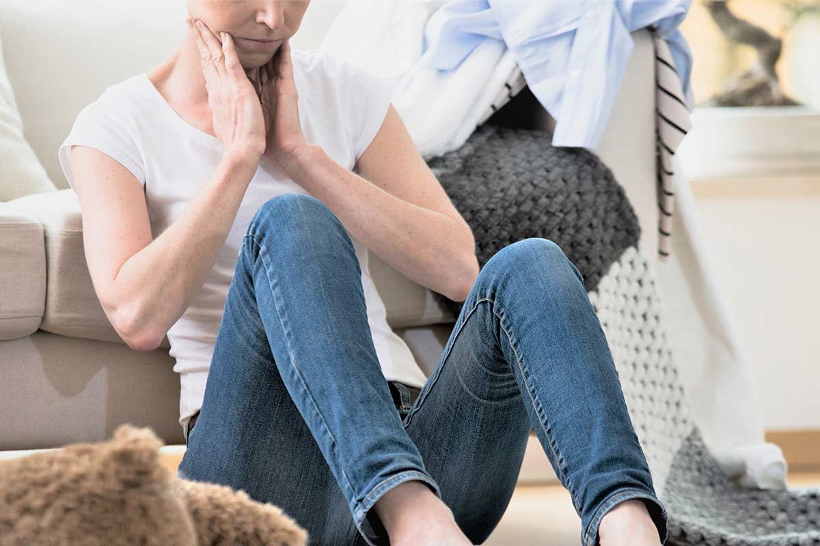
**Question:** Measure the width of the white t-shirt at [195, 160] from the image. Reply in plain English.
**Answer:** Around 1.5 ft, I'd say.

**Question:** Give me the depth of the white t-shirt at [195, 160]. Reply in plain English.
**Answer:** Roughly 6.4 ft.

